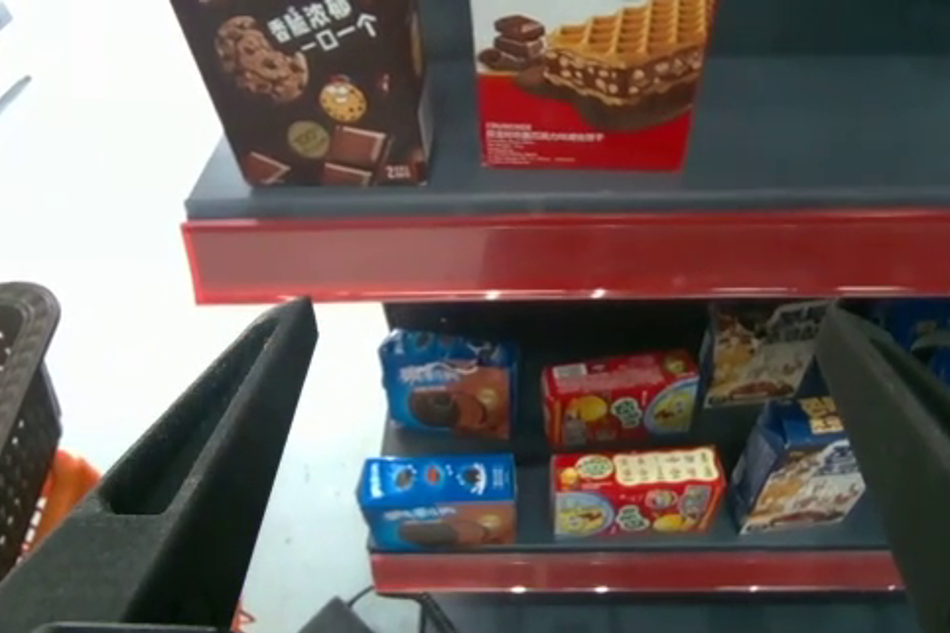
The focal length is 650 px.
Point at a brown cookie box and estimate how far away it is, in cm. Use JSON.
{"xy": [310, 62], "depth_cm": 25.6}
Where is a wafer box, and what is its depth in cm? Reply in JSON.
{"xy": [586, 62], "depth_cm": 26.3}
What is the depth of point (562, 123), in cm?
28.6
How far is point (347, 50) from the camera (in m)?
0.252
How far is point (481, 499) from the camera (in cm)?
53.3
